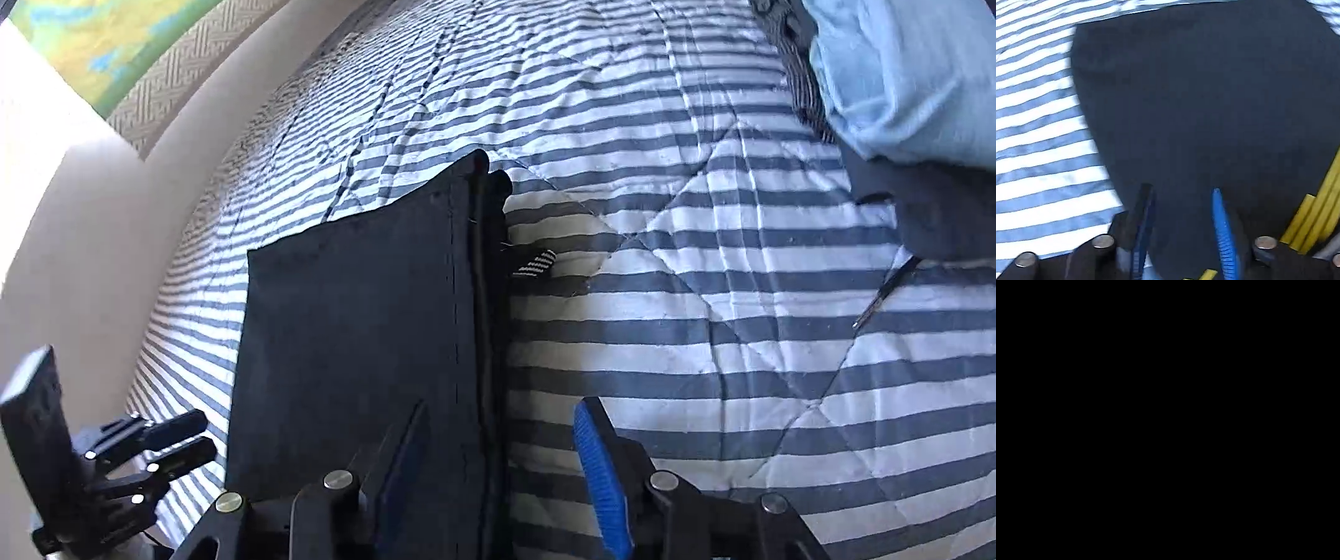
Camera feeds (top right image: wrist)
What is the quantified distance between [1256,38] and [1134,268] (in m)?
0.230

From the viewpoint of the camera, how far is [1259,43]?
224 mm

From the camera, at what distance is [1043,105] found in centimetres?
21.9

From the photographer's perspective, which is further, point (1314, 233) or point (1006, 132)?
point (1006, 132)

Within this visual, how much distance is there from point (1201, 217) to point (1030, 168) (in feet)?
0.464

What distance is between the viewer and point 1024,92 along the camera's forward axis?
8.80 inches

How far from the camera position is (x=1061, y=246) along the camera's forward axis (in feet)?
0.550

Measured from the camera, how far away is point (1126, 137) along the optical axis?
19.5 centimetres

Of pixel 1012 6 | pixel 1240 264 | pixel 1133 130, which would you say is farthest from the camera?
pixel 1012 6

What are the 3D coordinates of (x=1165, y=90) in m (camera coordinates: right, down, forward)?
(-0.002, -0.041, 0.206)

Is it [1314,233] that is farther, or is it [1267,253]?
[1314,233]

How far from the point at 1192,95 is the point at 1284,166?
0.090m

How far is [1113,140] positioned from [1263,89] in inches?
5.09

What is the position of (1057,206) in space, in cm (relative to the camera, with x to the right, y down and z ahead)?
(-8.5, 5.2, 18.0)

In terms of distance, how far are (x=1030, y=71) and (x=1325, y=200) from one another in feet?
0.964

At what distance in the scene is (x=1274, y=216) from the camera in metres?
0.160

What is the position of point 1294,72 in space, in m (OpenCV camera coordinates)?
(0.116, -0.061, 0.210)

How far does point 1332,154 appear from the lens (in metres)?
0.176

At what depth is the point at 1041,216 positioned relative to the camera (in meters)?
0.176

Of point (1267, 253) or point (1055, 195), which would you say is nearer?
point (1267, 253)

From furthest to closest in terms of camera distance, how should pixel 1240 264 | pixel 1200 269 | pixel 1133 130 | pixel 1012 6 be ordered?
1. pixel 1012 6
2. pixel 1133 130
3. pixel 1200 269
4. pixel 1240 264

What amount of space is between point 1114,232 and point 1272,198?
122 mm

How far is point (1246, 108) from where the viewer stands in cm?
19.5
